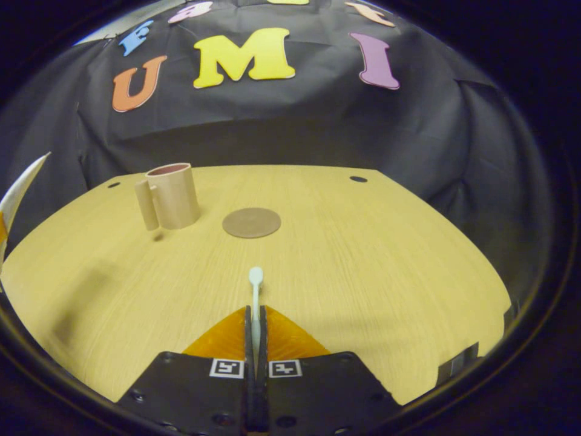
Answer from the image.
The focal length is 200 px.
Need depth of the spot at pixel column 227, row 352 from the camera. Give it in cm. Somewhere near 7.2 centimeters.
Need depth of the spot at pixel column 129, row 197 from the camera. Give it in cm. Somewhere near 40.3 centimeters.
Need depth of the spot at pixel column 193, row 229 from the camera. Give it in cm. Somewhere near 28.5 centimeters.
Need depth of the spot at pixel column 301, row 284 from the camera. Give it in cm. Somewhere near 19.9 centimeters.
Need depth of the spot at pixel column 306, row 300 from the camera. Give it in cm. Somewhere near 17.8 centimeters.
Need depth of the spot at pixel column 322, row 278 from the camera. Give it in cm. Somewhere near 20.8 centimeters.
